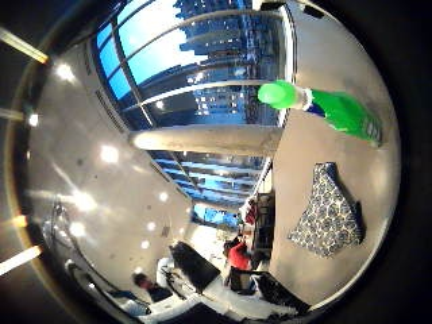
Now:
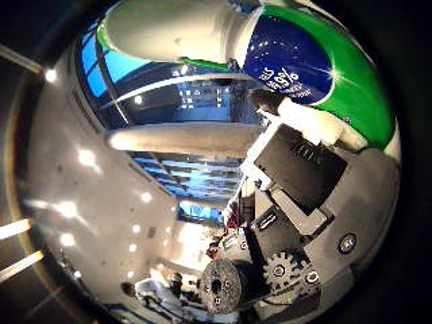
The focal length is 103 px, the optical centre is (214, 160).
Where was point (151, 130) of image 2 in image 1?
[174, 130]
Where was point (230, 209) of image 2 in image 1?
[248, 205]
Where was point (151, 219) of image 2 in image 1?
[167, 218]
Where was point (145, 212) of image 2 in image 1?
[161, 211]
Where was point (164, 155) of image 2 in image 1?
[183, 157]
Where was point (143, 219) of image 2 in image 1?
[159, 218]
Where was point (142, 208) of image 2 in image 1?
[158, 207]
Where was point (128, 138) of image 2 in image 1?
[152, 138]
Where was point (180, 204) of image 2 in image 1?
[195, 207]
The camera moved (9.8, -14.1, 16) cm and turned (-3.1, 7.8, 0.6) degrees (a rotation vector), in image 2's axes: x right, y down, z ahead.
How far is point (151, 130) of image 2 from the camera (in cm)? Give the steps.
In image 1: (174, 130)
Lens distortion: too large to triangulate
Depth by eye ≈ 167.6 cm
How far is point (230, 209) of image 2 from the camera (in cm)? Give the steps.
In image 1: (248, 205)
Lens distortion: too large to triangulate
Depth by eye ≈ 166.4 cm
